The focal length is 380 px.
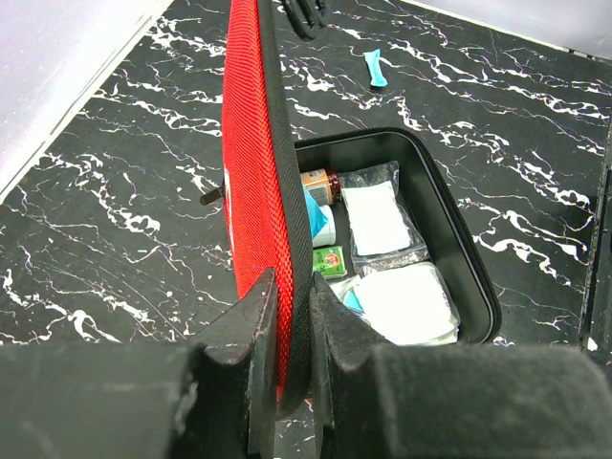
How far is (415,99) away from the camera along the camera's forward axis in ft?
1.797

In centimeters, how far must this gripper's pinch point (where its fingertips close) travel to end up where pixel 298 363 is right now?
3.9

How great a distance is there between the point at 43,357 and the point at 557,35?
79.1cm

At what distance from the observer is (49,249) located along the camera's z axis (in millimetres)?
444

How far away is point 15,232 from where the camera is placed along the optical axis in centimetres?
45.1

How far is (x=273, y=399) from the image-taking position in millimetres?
112

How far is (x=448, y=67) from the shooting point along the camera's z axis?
1.885ft

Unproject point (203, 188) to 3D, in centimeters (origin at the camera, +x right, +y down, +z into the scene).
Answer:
(-12.3, -5.5, 48.1)

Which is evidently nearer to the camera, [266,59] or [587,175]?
[266,59]

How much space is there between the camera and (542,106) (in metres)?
0.549

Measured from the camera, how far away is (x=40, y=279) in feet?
1.408

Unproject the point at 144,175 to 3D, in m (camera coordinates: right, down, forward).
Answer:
(-0.201, -0.074, 0.487)

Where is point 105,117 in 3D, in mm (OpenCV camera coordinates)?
(-272, -161, 522)

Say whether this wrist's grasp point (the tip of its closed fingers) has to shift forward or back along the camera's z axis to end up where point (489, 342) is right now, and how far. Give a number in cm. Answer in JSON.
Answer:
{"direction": "forward", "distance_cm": 17.9}

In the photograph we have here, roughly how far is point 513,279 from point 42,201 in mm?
588

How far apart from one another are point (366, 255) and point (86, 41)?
49.8cm

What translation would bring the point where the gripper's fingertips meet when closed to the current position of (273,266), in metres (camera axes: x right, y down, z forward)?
(-0.006, -0.008, -0.027)

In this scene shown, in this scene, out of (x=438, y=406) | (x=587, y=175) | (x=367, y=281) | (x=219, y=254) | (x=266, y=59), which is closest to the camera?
(x=438, y=406)

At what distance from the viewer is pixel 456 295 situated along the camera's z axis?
38.5 centimetres

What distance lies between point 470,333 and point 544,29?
53.9 centimetres

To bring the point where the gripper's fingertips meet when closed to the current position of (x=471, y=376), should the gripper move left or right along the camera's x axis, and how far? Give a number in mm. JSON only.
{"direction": "right", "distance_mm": 17}

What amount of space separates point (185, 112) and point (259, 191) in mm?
447

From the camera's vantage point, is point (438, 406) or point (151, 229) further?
point (151, 229)

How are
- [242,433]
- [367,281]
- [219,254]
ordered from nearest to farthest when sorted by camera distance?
[242,433] → [367,281] → [219,254]

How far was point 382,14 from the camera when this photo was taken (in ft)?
2.023

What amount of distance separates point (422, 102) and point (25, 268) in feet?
1.847

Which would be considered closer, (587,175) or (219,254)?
(219,254)
